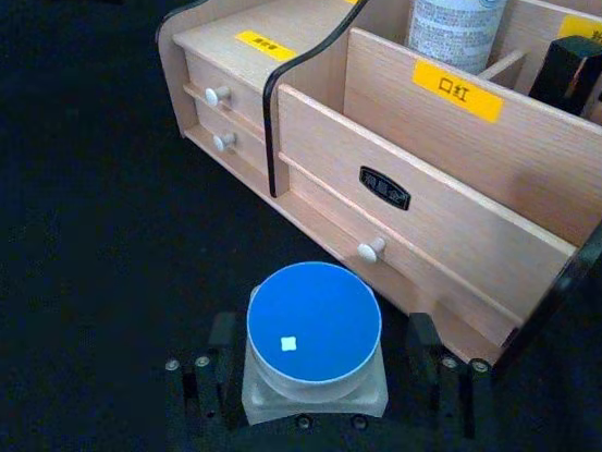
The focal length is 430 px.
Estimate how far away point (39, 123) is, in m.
0.363
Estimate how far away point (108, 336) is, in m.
0.226
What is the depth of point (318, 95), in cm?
26.3
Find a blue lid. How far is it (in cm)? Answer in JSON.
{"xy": [312, 316], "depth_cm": 17.2}
